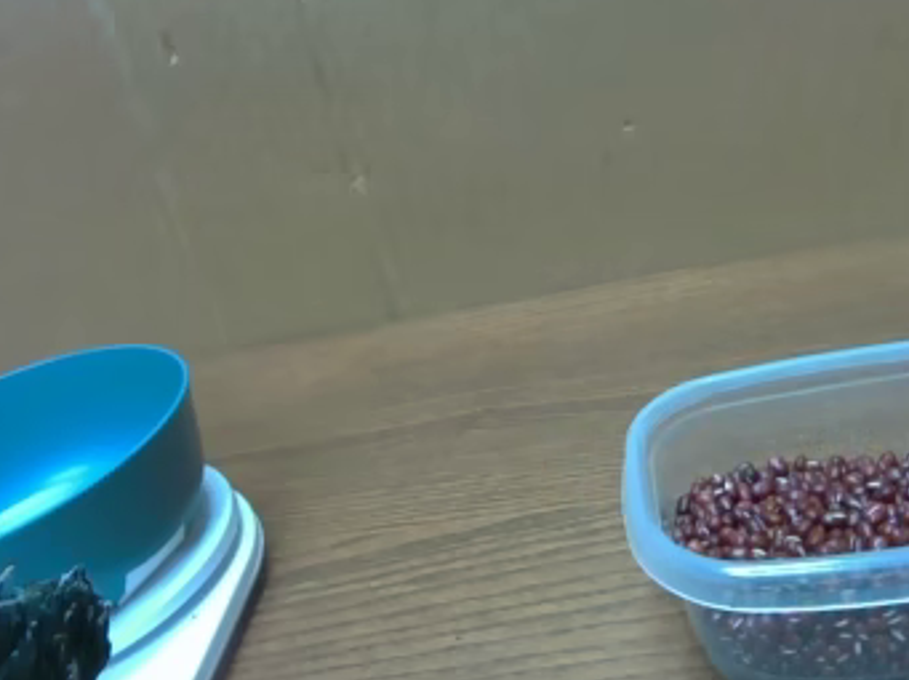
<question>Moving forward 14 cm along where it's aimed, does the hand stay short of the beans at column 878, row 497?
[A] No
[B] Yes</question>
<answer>B</answer>
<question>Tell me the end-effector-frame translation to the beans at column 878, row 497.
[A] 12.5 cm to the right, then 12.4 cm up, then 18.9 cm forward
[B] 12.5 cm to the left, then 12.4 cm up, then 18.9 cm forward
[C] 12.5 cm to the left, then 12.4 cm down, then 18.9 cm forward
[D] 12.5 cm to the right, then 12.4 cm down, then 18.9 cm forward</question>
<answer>D</answer>
